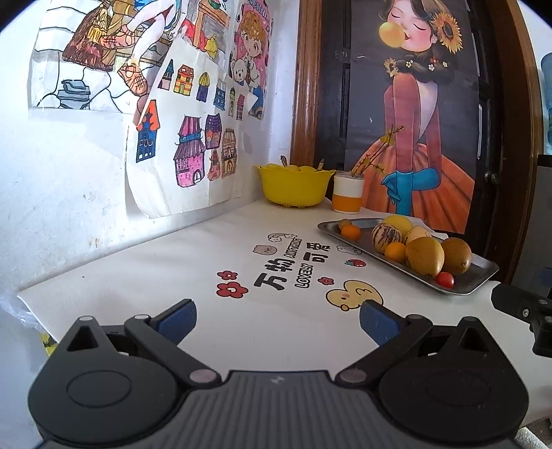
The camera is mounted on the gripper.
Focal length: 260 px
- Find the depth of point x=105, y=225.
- That's 9.2in.
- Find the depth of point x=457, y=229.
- That's 35.8in.
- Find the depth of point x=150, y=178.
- That's 11.3in.
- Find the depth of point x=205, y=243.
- That's 13.4in.
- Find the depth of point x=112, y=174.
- That's 9.1in.
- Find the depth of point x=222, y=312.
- That's 8.0in.
